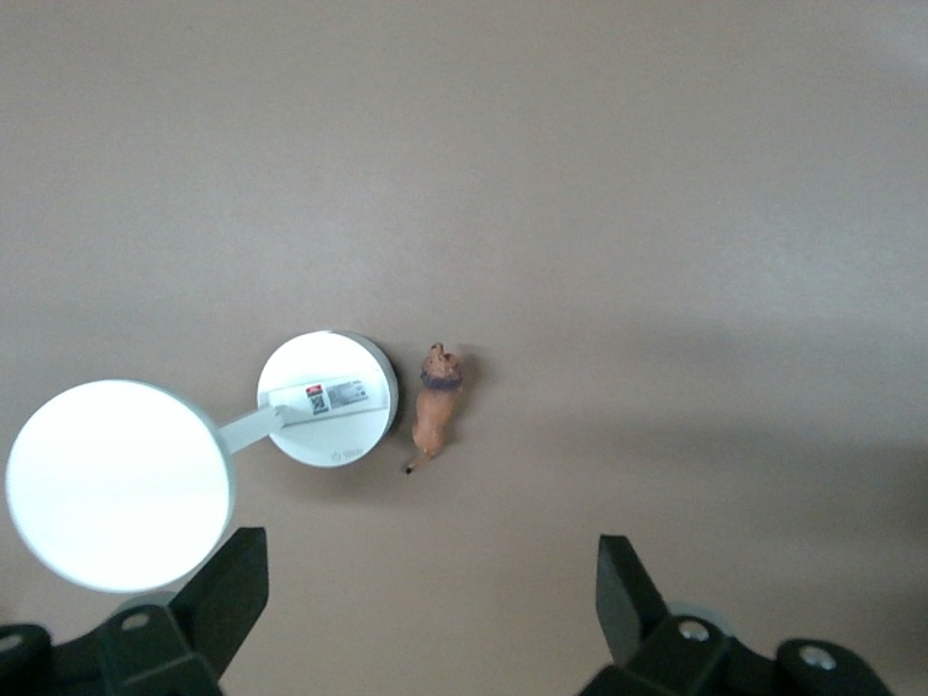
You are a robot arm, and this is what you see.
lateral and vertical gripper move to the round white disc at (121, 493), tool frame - left by 17.7 cm, down by 2.5 cm
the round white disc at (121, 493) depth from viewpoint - 29.9 cm
